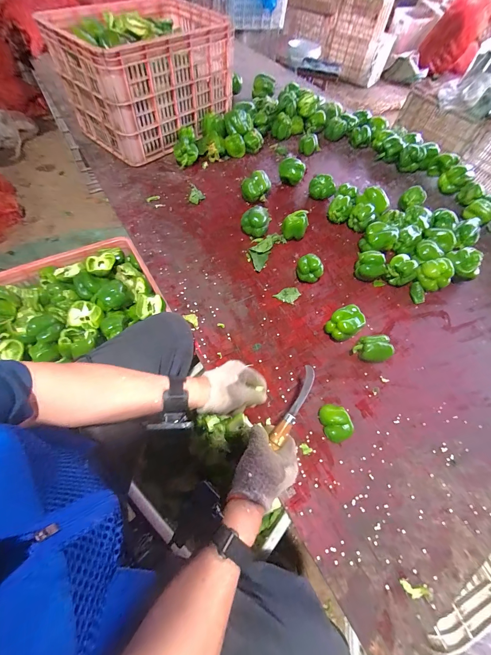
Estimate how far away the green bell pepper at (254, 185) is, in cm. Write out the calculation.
Edge pixels: (255, 170), (255, 203)
Real span ~ 10.3 cm
Span in the image = 203 - 170 = 33 px
Focal length ~ 260 px
Distance from the camera = focal length * real span / span in the image = 260 * 10.3 / 33 = 81.2 cm
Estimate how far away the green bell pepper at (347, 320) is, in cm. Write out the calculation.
Edge pixels: (329, 337), (359, 308)
Real span ~ 9.4 cm
Span in the image = sqrt((359 - 329)**2 + (337 - 308)**2) = 42 px
Distance from the camera = focal length * real span / span in the image = 260 * 9.4 / 42 = 58.2 cm
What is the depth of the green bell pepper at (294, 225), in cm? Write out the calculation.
Edge pixels: (297, 210), (297, 241)
Real span ~ 8.6 cm
Span in the image = 241 - 210 = 31 px
Distance from the camera = focal length * real span / span in the image = 260 * 8.6 / 31 = 72.1 cm
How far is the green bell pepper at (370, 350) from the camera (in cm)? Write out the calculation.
Edge pixels: (351, 351), (394, 348)
Real span ~ 9.5 cm
Span in the image = sqrt((394 - 351)**2 + (351 - 348)**2) = 43 px
Distance from the camera = focal length * real span / span in the image = 260 * 9.5 / 43 = 57.4 cm
